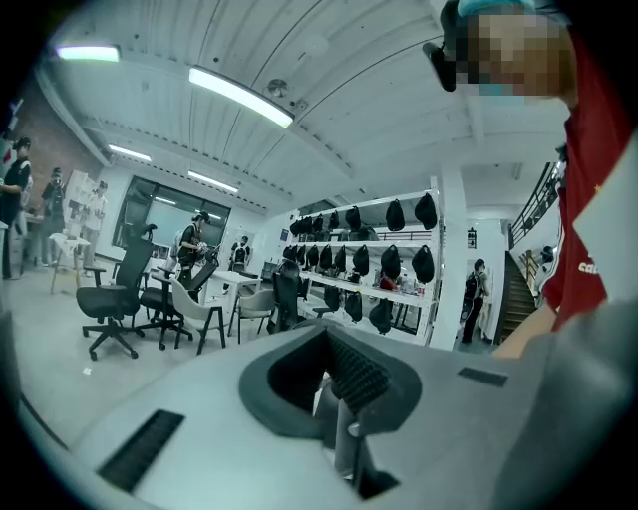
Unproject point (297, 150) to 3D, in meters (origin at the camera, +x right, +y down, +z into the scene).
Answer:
(-0.408, -1.681, 2.173)

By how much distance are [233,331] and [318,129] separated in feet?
9.982

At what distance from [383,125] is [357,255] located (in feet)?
5.376

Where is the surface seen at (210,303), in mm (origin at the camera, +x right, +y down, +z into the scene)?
(-2193, 990, 2483)

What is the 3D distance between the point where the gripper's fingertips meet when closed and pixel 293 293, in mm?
1303

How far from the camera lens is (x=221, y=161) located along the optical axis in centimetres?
258.1

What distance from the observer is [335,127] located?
1.608 meters

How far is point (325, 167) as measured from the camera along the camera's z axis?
8.162ft

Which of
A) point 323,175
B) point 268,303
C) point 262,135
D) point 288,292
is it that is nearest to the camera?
point 288,292

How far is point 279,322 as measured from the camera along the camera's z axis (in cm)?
137.8

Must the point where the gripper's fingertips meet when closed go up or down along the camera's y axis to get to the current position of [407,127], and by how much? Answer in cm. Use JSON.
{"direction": "up", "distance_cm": 156.6}

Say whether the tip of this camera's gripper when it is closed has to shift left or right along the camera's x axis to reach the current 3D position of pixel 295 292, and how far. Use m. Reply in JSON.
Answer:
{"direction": "left", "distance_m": 0.251}

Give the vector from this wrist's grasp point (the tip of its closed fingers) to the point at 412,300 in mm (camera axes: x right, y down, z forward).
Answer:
(631, 284, 845)

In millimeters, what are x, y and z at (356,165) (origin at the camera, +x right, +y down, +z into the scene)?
(569, -1470, 2289)

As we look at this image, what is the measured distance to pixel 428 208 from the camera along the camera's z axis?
36.97 inches

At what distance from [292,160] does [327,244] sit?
184.0cm

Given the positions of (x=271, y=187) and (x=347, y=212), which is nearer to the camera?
(x=347, y=212)

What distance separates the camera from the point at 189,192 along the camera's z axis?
3.430 meters

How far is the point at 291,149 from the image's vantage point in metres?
2.164

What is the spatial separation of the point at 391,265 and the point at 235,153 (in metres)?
3.203

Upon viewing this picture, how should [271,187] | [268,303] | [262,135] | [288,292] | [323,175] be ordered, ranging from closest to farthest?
[288,292], [268,303], [262,135], [323,175], [271,187]

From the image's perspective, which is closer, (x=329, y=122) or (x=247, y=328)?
(x=329, y=122)

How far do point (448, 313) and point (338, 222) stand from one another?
4.736 ft

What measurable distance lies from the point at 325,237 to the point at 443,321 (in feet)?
5.457

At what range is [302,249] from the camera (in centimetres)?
199.4

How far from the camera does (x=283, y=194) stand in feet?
12.010

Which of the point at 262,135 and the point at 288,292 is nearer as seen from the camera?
the point at 288,292
